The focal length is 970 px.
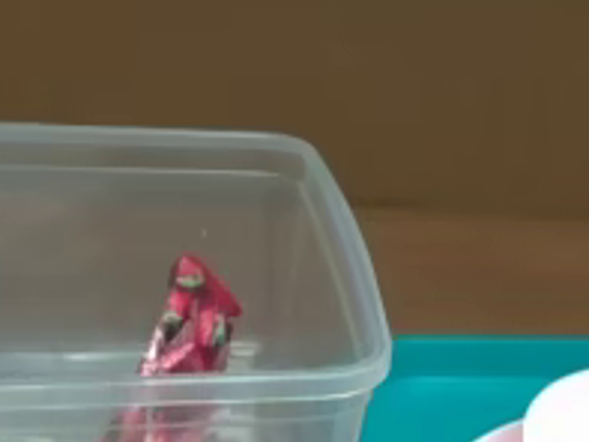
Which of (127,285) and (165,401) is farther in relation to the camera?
(127,285)

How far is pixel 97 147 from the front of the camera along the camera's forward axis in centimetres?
40.3

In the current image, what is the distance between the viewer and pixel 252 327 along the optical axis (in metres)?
0.43

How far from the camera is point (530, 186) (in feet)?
2.08

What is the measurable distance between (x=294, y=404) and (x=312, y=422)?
0.035 feet

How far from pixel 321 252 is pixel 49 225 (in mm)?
129

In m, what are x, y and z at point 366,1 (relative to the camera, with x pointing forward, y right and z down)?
(0.583, 0.044, -0.127)

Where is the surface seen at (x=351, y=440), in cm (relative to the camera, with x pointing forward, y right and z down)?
(27.0, 1.6, 6.2)

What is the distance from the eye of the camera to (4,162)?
403 mm

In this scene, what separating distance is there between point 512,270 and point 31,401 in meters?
0.37

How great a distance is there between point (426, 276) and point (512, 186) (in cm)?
12.1

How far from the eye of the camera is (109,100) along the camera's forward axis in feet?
1.98

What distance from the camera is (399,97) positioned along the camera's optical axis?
607mm

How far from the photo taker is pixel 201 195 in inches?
16.22

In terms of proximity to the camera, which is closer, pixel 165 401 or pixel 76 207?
pixel 165 401

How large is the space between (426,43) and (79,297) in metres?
0.28

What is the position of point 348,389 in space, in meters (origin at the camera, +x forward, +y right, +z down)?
(0.257, 0.015, 0.045)

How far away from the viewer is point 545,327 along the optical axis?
0.50 metres

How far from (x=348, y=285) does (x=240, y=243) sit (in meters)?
0.12

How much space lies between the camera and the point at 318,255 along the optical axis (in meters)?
0.35
